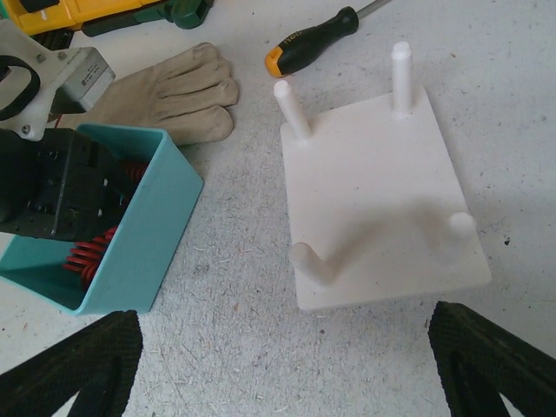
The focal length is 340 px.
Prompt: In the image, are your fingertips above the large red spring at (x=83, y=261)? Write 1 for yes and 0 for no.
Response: 0

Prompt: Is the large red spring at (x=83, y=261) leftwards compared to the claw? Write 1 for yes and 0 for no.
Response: 1

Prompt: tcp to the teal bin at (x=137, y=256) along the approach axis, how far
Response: 13.6 cm

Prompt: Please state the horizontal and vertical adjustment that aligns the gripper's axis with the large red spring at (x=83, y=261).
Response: 17.2 cm left; 10.2 cm down

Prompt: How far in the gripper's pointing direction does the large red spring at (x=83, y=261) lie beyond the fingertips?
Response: 16.7 cm

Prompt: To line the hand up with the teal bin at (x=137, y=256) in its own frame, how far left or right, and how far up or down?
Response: 10.7 cm left; 7.5 cm down

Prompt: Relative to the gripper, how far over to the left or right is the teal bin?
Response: 10.7 cm left

